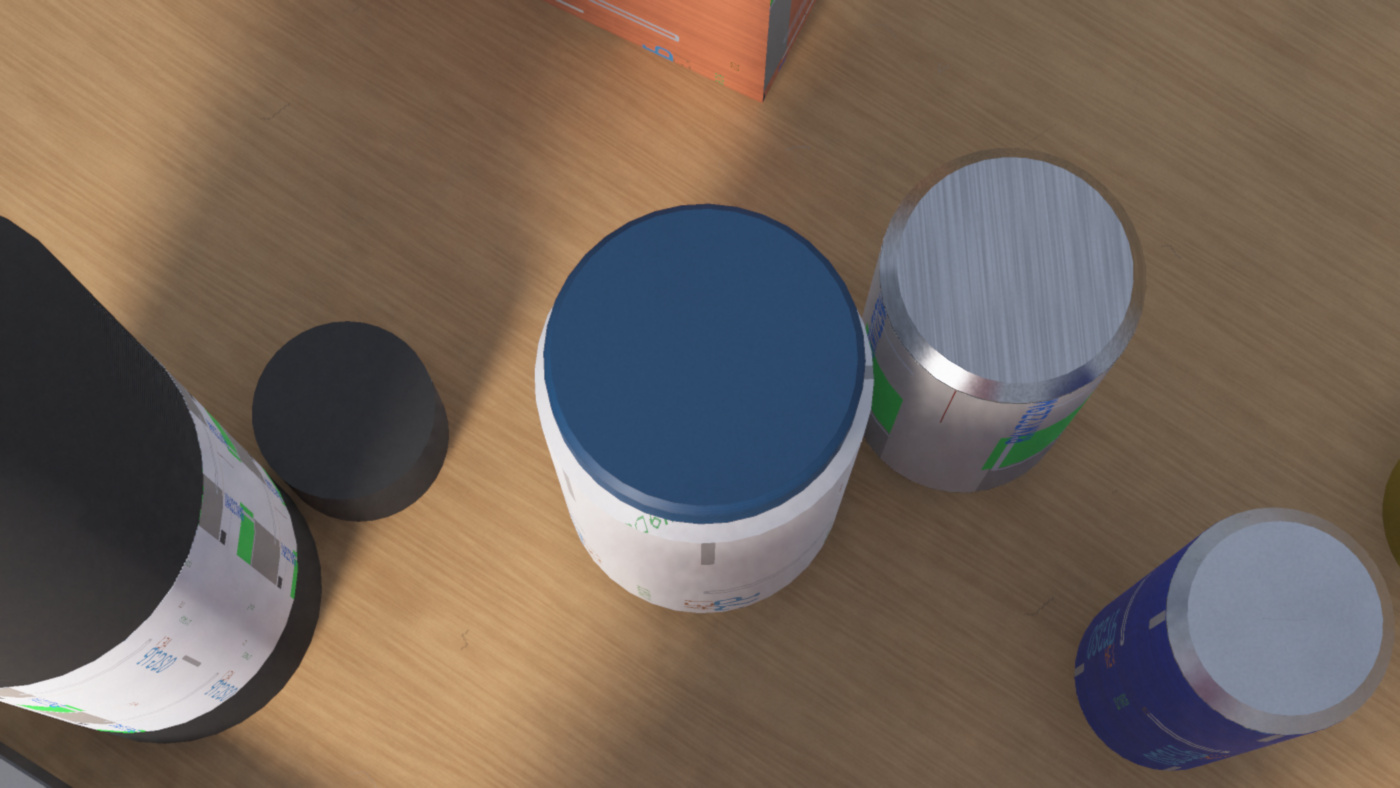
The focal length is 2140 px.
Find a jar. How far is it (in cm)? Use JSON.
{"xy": [703, 403], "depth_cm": 49.3}
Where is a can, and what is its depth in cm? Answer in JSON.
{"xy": [996, 315], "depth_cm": 52.3}
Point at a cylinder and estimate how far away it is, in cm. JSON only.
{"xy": [351, 421], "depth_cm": 60.5}
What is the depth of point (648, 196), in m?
0.658
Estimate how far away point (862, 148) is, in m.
0.662
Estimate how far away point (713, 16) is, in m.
0.619
